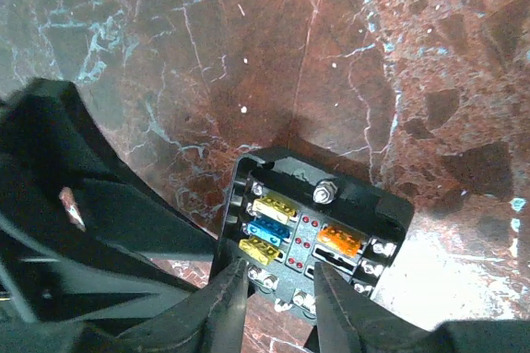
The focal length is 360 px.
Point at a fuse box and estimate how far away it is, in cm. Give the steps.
Position in the image: (297, 214)
Edges: (227, 207), (381, 272)
Apparent size = √((381 − 227)² + (272 − 207)²) = 167 px
Real size ≈ 8.1 cm
Distance from the camera = focal length × real size / apparent size = 360 × 8.1 / 167 = 17.5 cm
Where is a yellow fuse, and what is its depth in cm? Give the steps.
Position in the image: (258, 249)
Edges: (243, 239), (274, 259)
Apparent size = √((274 − 243)² + (259 − 239)²) = 37 px
Real size ≈ 2.0 cm
Distance from the camera = focal length × real size / apparent size = 360 × 2.0 / 37 = 19.5 cm
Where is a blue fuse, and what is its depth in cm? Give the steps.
Position in the image: (265, 228)
Edges: (251, 221), (286, 238)
Apparent size = √((286 − 251)² + (238 − 221)²) = 39 px
Real size ≈ 1.9 cm
Distance from the camera = focal length × real size / apparent size = 360 × 1.9 / 39 = 17.5 cm
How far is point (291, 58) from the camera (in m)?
0.176
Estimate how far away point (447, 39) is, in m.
0.145
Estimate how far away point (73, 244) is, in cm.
13.8
